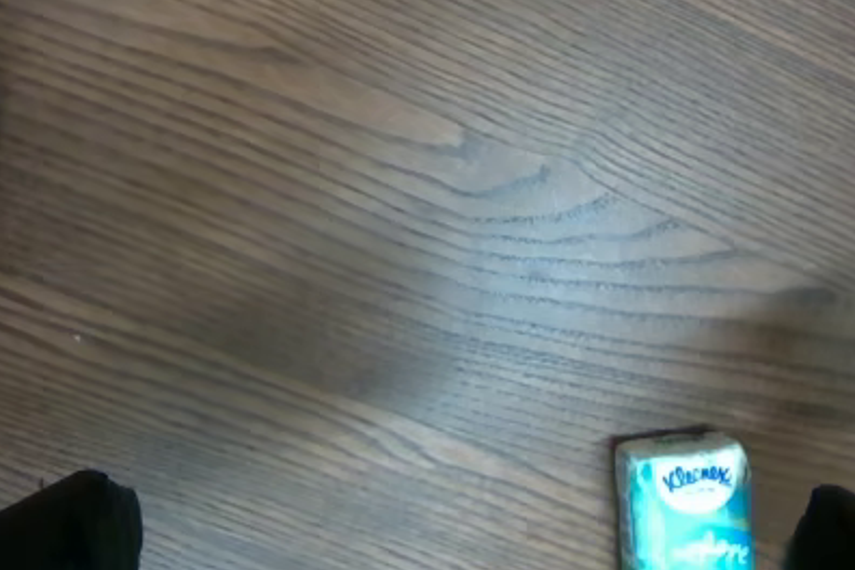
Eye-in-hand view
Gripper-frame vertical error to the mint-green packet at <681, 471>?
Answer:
down: 12.7 centimeters
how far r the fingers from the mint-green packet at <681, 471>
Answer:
21.5 centimeters
